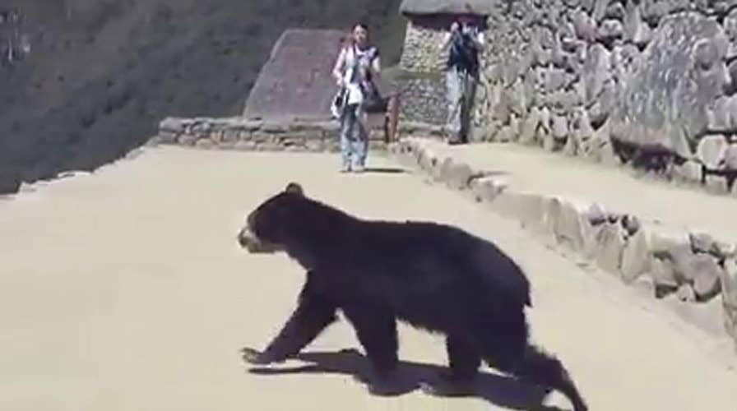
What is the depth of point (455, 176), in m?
16.344
